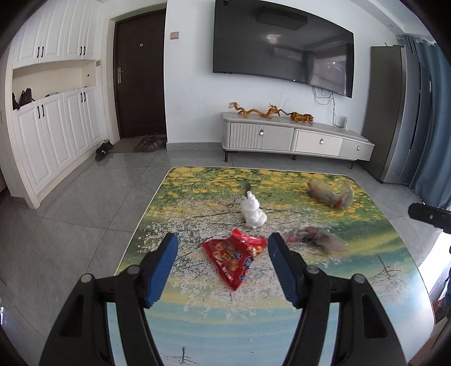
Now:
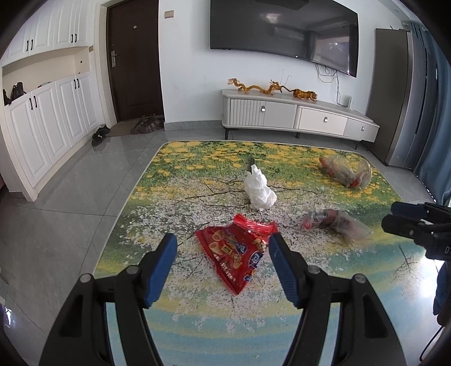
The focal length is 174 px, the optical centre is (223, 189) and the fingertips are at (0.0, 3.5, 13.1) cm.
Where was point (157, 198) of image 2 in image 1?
[169, 216]
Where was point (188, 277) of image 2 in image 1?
[196, 277]
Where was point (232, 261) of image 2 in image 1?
[231, 265]
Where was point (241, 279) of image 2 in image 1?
[237, 278]
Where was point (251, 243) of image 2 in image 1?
[245, 250]
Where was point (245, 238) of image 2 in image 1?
[240, 246]
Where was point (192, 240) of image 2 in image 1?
[199, 250]
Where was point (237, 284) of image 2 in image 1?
[234, 282]
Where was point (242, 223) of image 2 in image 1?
[238, 235]
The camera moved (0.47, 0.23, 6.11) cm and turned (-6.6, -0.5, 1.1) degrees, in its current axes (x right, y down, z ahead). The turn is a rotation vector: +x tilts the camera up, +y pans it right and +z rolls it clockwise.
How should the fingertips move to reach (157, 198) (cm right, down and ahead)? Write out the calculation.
Match in image 1: (169, 216)
Lens distortion: small
Corrected for the turn = (169, 216) rotated by (6.6, 0.5, -1.1) degrees = (172, 197)
Parallax in x = 172 − 157 = 15 px
Pixels from centre = 172 − 223 = -51 px
Depth = (focal length × move right − pixels from centre × move ahead) ÷ parallax = (174 × 0.47 − (-51) × 6.11) ÷ 15 = (81.78 − (-311.61)) ÷ 15 = 393.39 ÷ 15 = 26.2 cm
Right of the camera ≈ -10.4 cm
Down from the camera ≈ 1.4 cm
From the fingertips = (right, down, depth) − fingertips = (-10.4, 1.4, 26.2) − (0.0, 3.5, 13.1) = (-10.4, -2.1, 13.1) cm
Between the fingers? no
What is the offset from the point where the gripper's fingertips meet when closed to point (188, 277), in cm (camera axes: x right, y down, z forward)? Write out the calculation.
Match in image 1: (196, 277)
Lens distortion: too large to triangulate
Depth by eye ≈ 16.9 cm
Right of the camera ≈ -3.7 cm
Down from the camera ≈ 9.5 cm
From the fingertips = (right, down, depth) − fingertips = (-3.7, 9.5, 16.9) − (0.0, 3.5, 13.1) = (-3.7, 6.0, 3.8) cm
Between the fingers? no
